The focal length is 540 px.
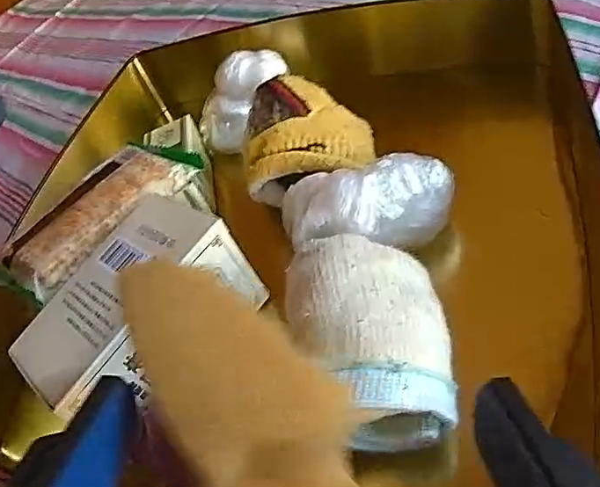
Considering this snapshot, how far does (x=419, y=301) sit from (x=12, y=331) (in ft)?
0.68

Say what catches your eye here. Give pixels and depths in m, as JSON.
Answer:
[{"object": "yellow knitted hat", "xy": [307, 141], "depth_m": 0.253}, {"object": "cream sock", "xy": [377, 325], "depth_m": 0.166}]

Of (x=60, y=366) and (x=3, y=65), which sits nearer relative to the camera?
(x=60, y=366)

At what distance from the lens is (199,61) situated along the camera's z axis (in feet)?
1.14

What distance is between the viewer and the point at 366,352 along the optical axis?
16.0cm

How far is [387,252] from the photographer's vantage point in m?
0.19

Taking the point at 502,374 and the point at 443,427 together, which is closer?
the point at 443,427

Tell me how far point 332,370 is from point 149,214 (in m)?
0.11

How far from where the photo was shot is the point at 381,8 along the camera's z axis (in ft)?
0.95

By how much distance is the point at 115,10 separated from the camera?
0.57 m

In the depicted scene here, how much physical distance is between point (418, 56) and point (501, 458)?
26.9 centimetres

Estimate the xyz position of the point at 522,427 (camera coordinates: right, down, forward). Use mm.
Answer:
(40, 33, 88)

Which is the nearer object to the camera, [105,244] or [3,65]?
[105,244]

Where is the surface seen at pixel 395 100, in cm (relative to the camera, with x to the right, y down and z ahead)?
(5.7, -8.5, 31.1)

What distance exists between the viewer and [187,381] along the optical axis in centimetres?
13.2

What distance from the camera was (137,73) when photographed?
13.90 inches

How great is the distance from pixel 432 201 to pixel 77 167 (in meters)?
0.21

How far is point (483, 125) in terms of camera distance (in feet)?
0.91
